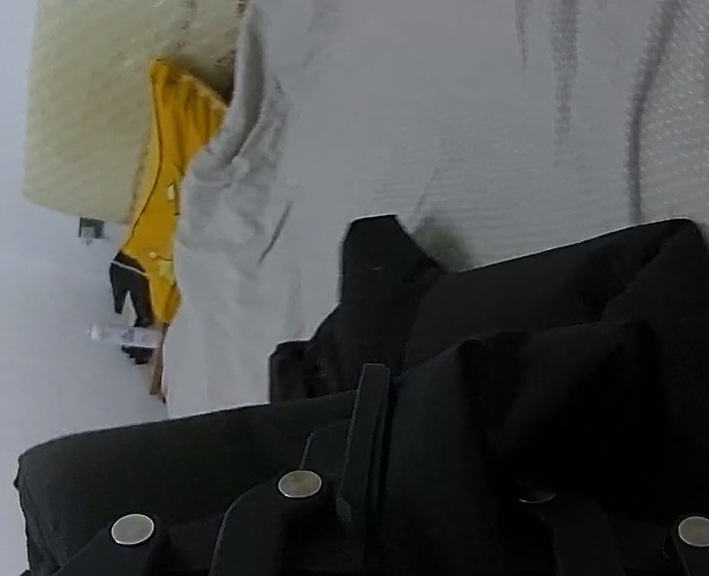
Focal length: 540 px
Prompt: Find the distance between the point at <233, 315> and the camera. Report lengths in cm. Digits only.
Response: 74.4

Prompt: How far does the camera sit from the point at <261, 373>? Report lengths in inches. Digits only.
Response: 26.7

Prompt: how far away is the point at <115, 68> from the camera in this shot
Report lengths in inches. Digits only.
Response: 43.3

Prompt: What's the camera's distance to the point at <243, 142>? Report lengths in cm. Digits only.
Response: 71.7

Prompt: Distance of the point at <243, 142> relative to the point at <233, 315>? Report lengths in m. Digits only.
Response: 0.239

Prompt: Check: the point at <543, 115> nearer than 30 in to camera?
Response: yep

